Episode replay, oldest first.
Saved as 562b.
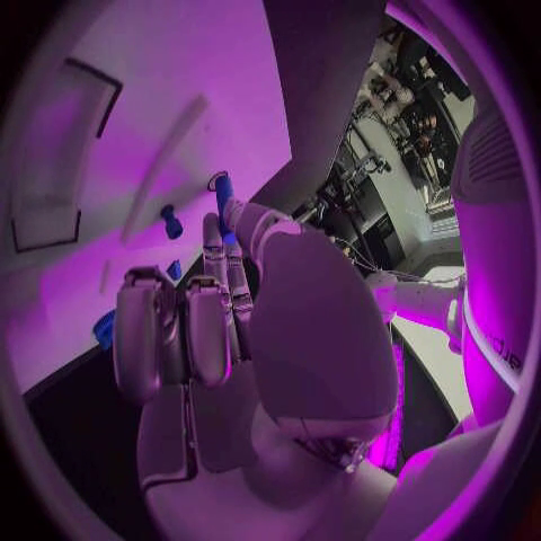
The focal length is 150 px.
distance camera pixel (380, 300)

Approximately 375 millimetres.

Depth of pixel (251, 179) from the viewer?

Approximately 182 millimetres.

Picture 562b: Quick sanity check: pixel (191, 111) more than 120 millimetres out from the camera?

No.

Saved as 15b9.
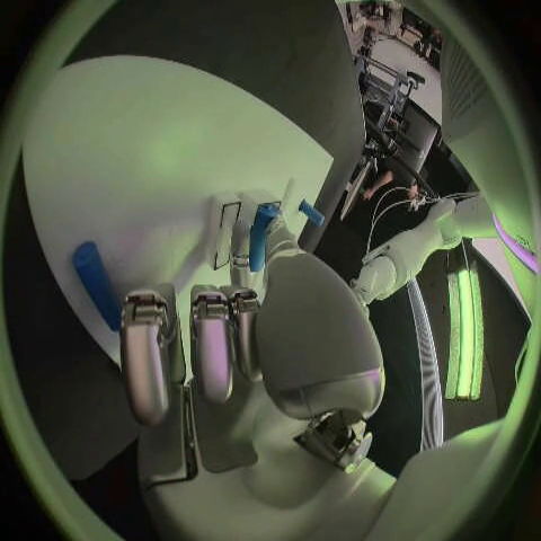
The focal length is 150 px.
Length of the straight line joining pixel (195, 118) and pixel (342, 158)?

Approximately 383 millimetres.

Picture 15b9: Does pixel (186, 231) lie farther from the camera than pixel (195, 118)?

Yes.

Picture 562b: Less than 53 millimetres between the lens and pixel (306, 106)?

No.

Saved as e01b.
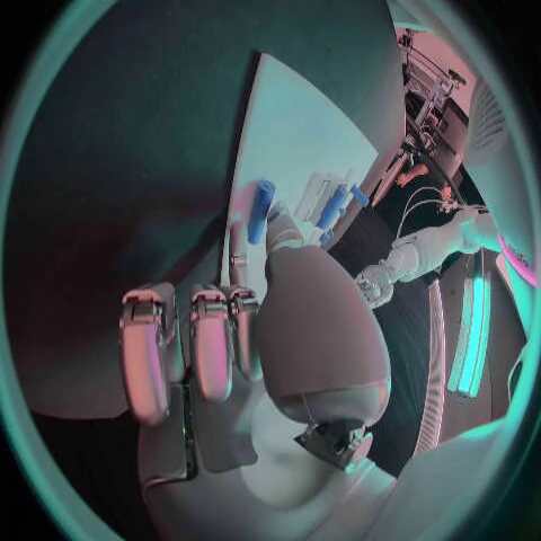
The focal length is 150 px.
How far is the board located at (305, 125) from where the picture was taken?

Approximately 105 millimetres.

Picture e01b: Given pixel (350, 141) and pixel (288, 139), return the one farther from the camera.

Pixel (350, 141).

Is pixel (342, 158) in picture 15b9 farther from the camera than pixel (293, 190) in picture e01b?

Yes.

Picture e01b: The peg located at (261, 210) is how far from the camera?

Approximately 119 millimetres.

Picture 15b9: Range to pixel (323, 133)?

Approximately 187 millimetres.

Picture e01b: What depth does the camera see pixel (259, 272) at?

Approximately 239 millimetres.

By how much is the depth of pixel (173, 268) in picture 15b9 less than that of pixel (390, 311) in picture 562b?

249 millimetres.

